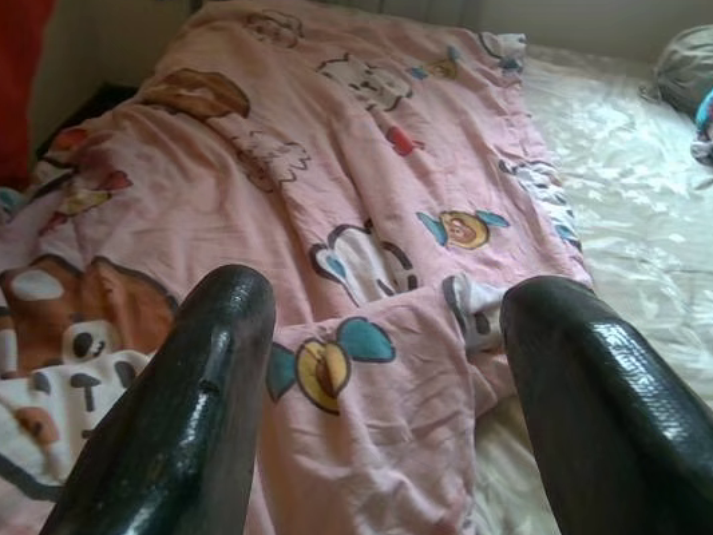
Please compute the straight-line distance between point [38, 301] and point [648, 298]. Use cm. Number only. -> 67.6
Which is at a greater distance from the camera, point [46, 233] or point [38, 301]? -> point [46, 233]
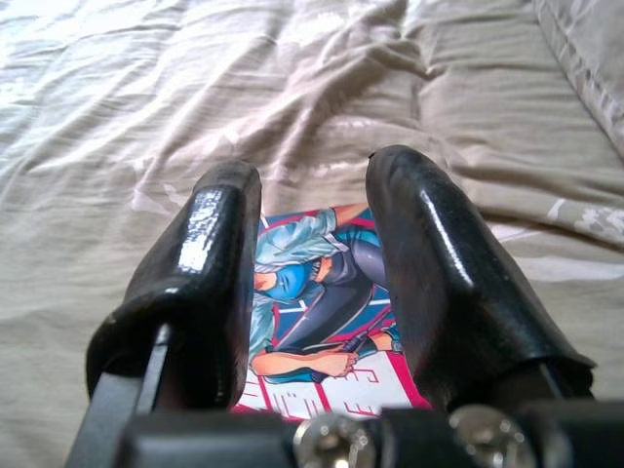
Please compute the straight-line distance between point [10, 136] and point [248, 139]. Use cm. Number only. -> 27.1
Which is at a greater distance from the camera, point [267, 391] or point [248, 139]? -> point [248, 139]
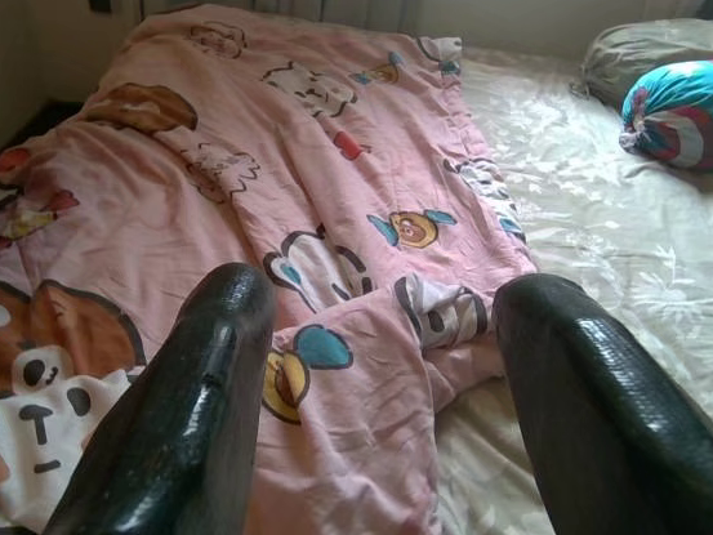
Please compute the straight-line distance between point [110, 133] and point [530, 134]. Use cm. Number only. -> 75.0
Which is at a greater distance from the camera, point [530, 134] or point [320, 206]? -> point [530, 134]
